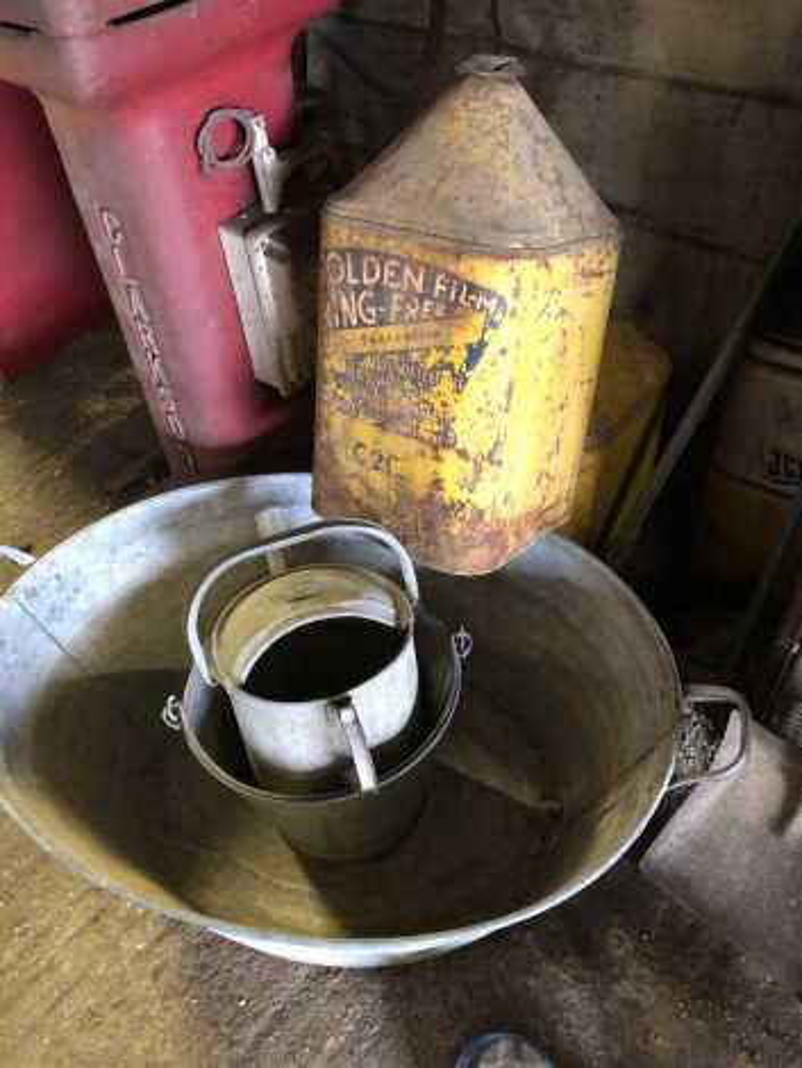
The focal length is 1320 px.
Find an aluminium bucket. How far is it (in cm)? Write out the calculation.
Pixel: (344, 805)
Edges: (210, 773), (441, 741)
Span in pixels = √((441 - 210)² + (773 - 741)²) = 233 px
Actual span ≈ 24.8 cm
Distance = focal length × actual span / span in pixels = 1320 × 24.8 / 233 = 140.5 cm
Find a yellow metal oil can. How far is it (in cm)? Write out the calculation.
Pixel: (460, 330)
Edges: (437, 566), (491, 57)
Span in pixels = √((491 - 437)² + (566 - 57)²) = 512 px
Actual span ≈ 47.5 cm
Distance = focal length × actual span / span in pixels = 1320 × 47.5 / 512 = 122.5 cm
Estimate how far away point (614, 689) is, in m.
1.391
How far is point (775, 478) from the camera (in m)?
1.567
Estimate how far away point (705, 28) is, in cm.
146.7
